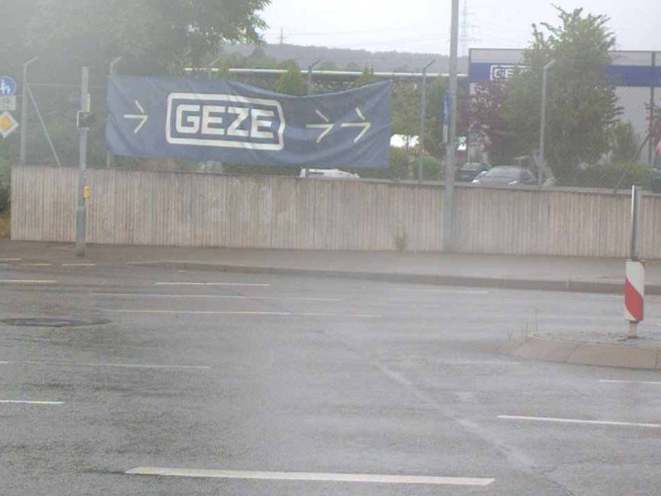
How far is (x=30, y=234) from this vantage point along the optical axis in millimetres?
47001

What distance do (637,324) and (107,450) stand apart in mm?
8215

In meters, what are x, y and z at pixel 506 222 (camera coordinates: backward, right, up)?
(-39.25, 2.90, 0.42)

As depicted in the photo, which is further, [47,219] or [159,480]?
[47,219]

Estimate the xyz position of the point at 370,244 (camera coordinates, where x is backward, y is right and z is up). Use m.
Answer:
(-41.15, 0.70, 0.06)

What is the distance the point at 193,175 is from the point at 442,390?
2766 centimetres

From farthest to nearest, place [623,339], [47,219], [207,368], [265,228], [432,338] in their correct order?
1. [47,219]
2. [265,228]
3. [432,338]
4. [623,339]
5. [207,368]

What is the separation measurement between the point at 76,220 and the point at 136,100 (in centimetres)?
273

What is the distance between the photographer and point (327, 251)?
40.8m

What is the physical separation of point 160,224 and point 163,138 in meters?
1.61

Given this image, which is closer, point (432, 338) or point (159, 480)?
point (159, 480)

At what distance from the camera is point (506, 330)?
22.7 m

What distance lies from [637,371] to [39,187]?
28175mm

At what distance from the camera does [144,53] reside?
4942 cm

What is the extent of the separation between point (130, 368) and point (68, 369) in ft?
1.58

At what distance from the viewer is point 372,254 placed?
38908 mm

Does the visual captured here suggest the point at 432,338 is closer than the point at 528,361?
No

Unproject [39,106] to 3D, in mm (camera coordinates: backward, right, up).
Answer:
(-47232, -5805, 2808)

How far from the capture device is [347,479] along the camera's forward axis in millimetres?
11742

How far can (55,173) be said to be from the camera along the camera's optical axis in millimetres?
46348

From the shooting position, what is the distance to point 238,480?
1163cm

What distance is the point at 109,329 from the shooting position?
22.2 metres

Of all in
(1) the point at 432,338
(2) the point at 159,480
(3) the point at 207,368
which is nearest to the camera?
(2) the point at 159,480
